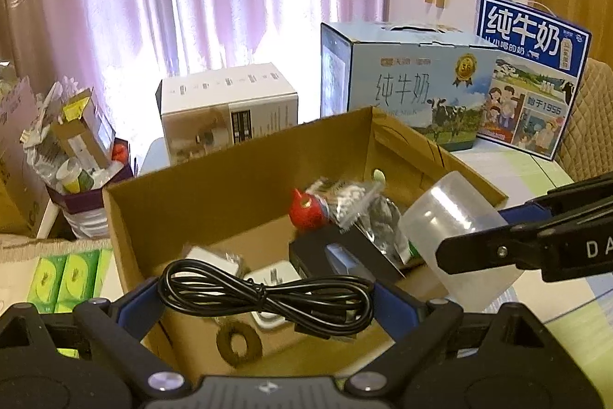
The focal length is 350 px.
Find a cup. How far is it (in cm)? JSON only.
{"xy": [454, 228], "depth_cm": 15.9}
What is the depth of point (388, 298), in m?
0.12
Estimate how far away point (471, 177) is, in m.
0.30
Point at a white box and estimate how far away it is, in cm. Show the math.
Location: (227, 112)
Endpoints: (161, 122), (298, 98)
Size in pixels = √((298 - 161)² + (122 - 98)²) = 139 px
Physical size ≈ 17.4 cm
Depth = focal length × physical size / size in pixels = 350 × 17.4 / 139 = 43.8 cm
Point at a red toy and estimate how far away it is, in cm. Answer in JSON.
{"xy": [308, 212], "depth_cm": 36.3}
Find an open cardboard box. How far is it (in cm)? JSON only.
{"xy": [241, 182], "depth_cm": 37.4}
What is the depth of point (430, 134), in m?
0.51
